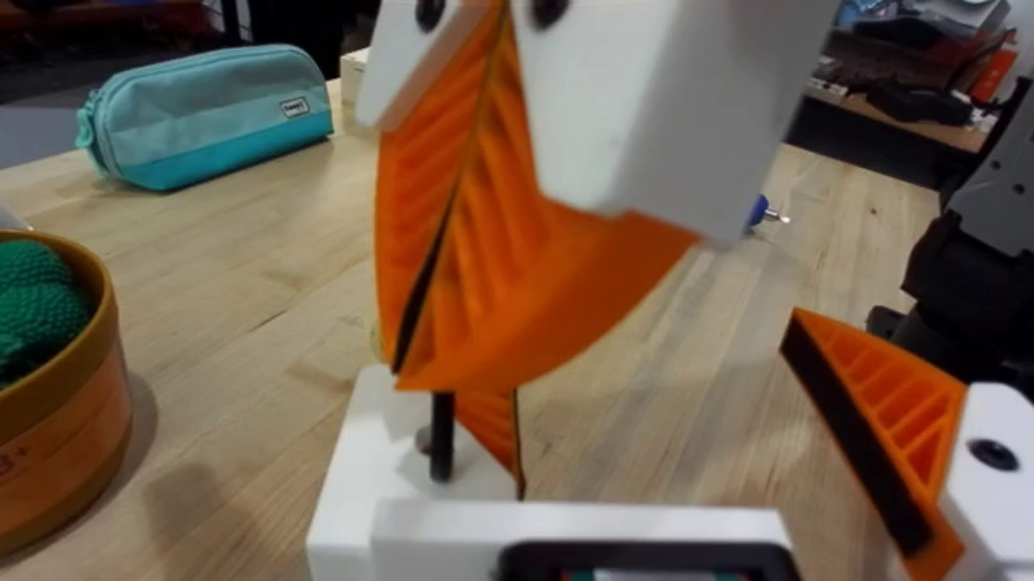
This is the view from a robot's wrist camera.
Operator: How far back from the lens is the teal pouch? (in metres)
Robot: 0.512 m
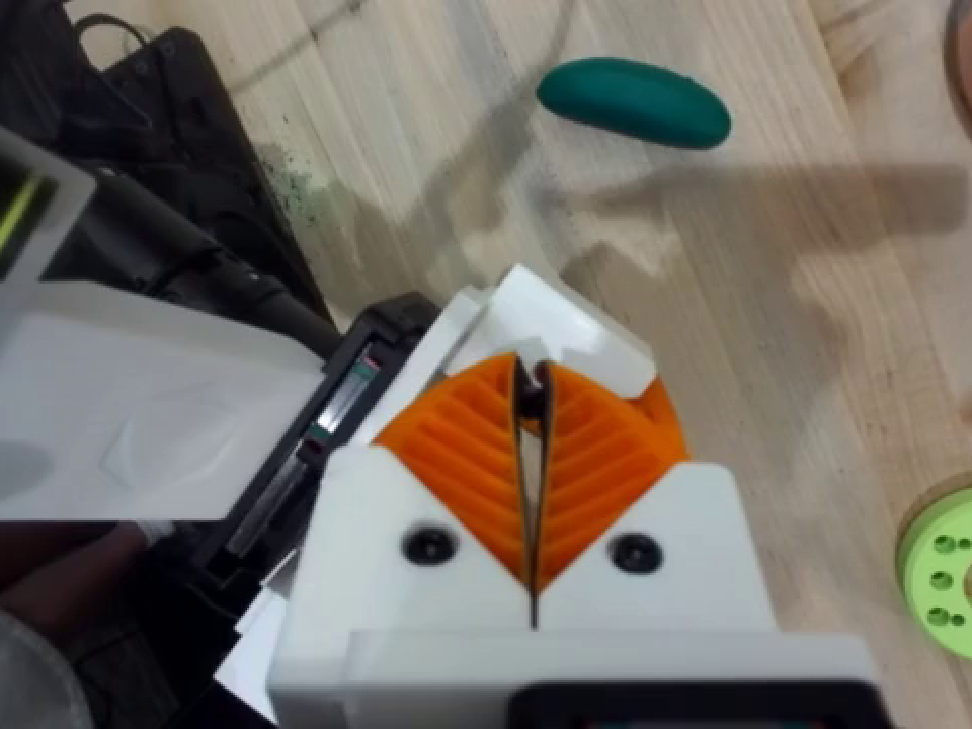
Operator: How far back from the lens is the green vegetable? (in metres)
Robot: 0.334 m
